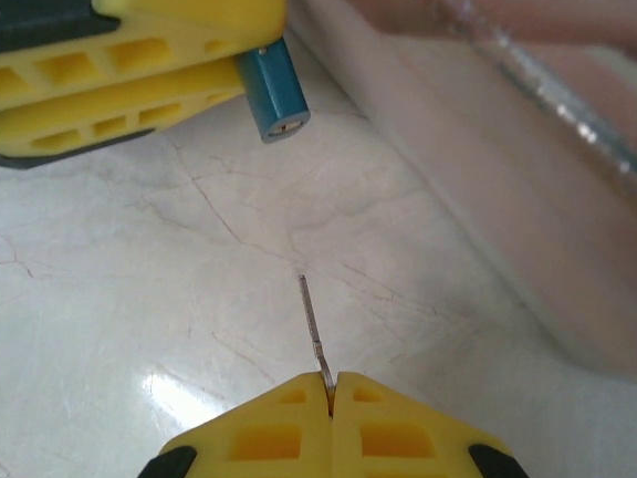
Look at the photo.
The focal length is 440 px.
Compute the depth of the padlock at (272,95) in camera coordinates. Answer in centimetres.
Looks like 8.9 cm.
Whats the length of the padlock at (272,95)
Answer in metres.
Roughly 0.019 m at its longest.
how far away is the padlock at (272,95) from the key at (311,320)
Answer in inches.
Around 2.8 in.
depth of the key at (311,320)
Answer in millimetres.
Roughly 134 mm from the viewpoint.
